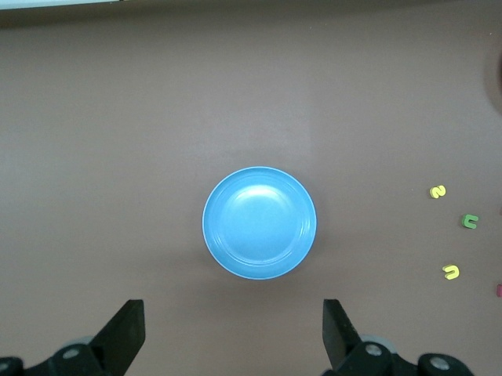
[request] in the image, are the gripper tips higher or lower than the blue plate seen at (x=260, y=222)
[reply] Lower.
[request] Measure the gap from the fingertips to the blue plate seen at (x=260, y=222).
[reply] 379 mm.
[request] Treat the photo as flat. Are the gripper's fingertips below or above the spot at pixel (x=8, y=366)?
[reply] Above.
